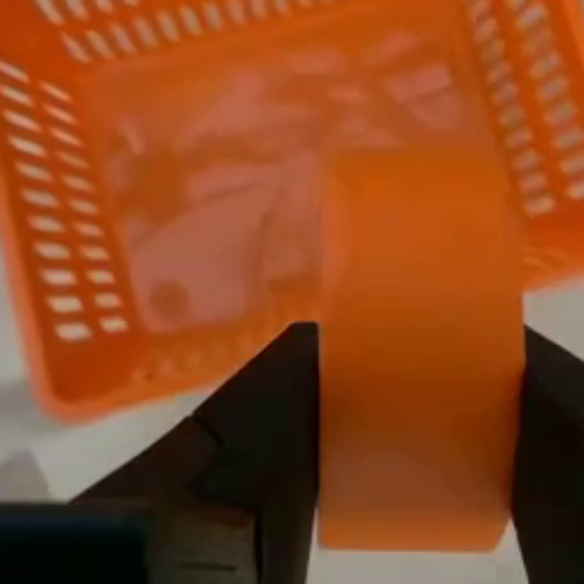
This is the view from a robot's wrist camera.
To find the orange tape roll in a copy of this photo rotated 180 degrees, should you look on the left or right?
Answer:
left
Suppose you trimmed away the left half of the picture. Would most of the orange tape roll remain?
Answer:
yes
